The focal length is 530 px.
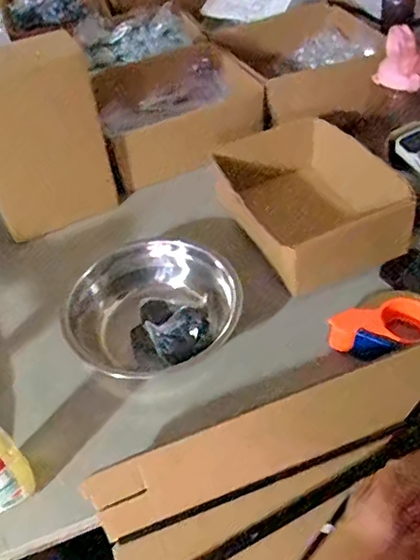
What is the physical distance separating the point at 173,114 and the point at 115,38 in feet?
1.02

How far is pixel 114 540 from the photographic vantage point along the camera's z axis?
1.970ft

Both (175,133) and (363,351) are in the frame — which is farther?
(175,133)

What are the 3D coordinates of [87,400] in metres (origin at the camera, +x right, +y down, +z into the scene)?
(-0.167, 0.164, 0.712)

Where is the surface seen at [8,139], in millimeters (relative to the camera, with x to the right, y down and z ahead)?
(-344, -239, 898)

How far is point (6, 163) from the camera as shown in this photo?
35.79 inches

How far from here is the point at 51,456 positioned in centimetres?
66.9

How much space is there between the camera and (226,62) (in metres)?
1.12

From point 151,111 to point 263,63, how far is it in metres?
0.29

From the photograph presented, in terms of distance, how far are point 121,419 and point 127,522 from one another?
0.14 metres

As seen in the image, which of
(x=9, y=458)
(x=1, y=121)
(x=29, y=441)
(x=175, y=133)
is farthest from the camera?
(x=175, y=133)

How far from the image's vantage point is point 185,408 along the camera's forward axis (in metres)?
0.69

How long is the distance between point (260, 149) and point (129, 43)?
0.50m

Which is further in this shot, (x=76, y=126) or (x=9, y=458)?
(x=76, y=126)

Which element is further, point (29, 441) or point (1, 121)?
point (1, 121)

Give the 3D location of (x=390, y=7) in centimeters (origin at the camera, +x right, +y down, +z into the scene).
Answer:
(40.7, -61.6, 122.2)

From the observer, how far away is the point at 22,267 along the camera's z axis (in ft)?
3.01

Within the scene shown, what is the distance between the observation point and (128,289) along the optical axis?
2.629ft

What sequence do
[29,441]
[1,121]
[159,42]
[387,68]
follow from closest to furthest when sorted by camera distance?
[29,441], [1,121], [387,68], [159,42]

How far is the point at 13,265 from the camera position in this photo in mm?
918

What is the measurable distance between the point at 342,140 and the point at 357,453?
57.8 centimetres

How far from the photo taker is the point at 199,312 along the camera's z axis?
0.76m

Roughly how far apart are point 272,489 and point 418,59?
0.76 metres
